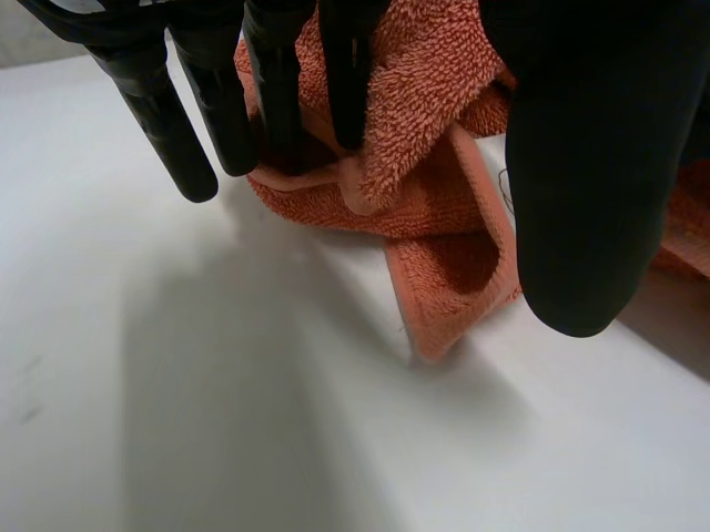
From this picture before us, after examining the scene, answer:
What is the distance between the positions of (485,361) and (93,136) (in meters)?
0.398

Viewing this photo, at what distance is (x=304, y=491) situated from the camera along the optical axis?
188 millimetres

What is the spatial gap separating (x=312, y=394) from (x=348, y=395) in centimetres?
1.8

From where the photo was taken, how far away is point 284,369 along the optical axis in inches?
8.96

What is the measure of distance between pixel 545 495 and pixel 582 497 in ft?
0.054

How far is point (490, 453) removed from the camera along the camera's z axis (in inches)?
7.83

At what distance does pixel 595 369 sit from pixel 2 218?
40.0 cm

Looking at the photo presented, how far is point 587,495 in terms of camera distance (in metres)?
0.188

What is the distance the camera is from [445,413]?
0.693ft

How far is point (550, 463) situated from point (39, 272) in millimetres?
314

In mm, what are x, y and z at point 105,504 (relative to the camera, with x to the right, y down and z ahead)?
(-107, 101, 185)

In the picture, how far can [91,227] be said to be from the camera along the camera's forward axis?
1.009 ft

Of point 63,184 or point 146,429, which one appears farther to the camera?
point 63,184

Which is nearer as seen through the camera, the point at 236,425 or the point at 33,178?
the point at 236,425

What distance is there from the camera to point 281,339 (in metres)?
0.240

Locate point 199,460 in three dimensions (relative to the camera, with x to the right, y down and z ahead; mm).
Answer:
(-71, 87, 197)

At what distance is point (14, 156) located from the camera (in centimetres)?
37.2

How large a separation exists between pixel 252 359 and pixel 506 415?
0.132 metres

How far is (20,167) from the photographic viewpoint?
35.9cm

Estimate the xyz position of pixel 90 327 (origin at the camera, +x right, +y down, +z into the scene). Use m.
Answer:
(-0.152, 0.033, 0.247)
